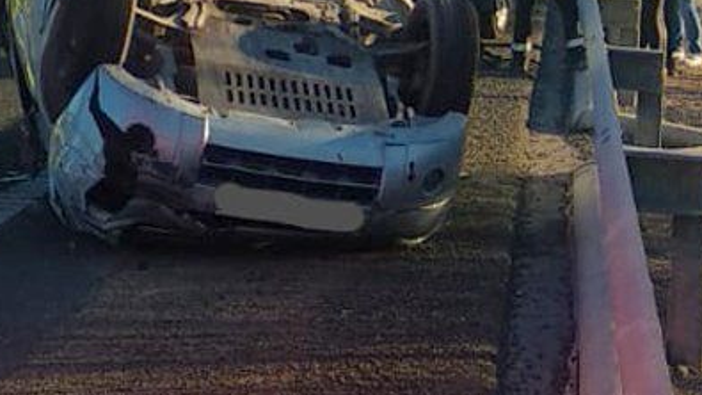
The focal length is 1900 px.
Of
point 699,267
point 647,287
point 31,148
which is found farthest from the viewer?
point 31,148

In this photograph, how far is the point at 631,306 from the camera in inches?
164

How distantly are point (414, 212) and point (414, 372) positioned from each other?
5.50 ft

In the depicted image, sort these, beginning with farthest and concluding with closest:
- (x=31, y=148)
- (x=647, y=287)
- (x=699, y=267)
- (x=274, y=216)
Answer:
(x=31, y=148)
(x=274, y=216)
(x=699, y=267)
(x=647, y=287)

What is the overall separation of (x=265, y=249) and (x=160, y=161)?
73 cm

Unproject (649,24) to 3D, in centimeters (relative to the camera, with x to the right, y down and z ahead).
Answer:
(201, -117, 1296)

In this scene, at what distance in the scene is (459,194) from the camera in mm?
9045

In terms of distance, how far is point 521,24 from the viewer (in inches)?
521

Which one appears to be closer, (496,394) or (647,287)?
(647,287)

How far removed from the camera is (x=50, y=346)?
616cm

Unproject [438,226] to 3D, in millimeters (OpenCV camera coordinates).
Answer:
(359, 120, 7924)

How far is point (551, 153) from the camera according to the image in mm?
10257

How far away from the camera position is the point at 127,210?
7.46m

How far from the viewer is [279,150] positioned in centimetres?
741

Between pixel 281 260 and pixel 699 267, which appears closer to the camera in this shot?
pixel 699 267

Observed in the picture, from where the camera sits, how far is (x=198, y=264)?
7.54m

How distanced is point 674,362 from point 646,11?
7216 millimetres

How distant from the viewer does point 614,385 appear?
17.4 ft

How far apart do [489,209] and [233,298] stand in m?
2.12

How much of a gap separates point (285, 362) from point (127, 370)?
0.53 m

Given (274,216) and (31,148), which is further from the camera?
(31,148)

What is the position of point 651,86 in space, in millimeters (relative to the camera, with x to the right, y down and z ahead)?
(1279, -476, 8205)

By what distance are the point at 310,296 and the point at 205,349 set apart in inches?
35.8
